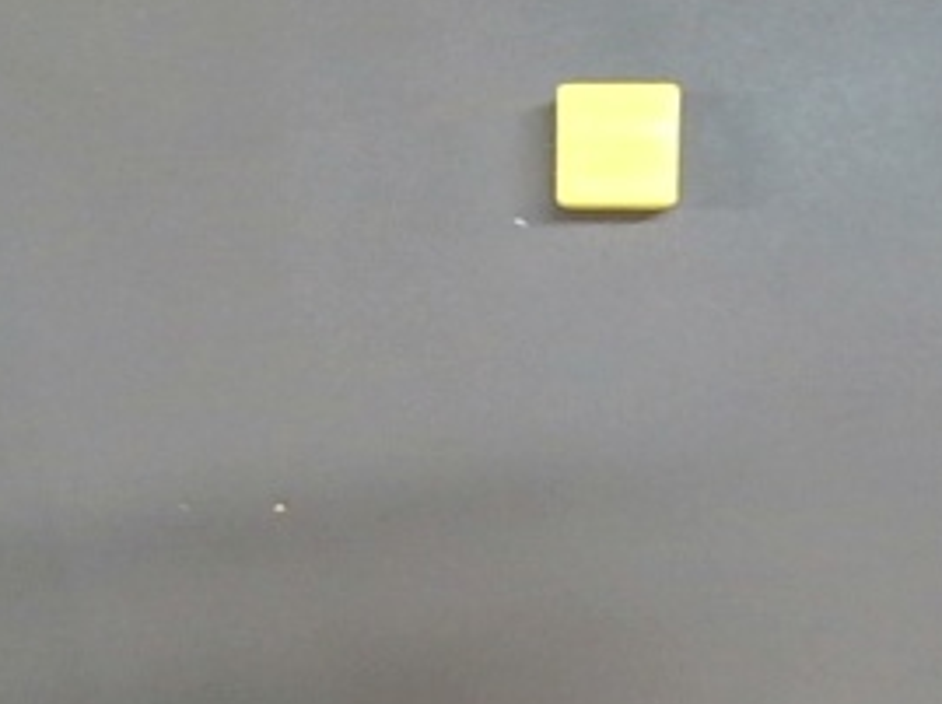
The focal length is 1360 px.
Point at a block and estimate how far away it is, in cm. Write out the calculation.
Pixel: (618, 131)
Edge pixels: (618, 82), (618, 211)
Size in the image = 211 - 82 = 129 px
Physical size ~ 5.3 cm
Depth = focal length * physical size / size in the image = 1360 * 5.3 / 129 = 55.9 cm
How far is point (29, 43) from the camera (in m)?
0.61
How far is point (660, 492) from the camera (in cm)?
62.7
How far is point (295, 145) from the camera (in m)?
0.61
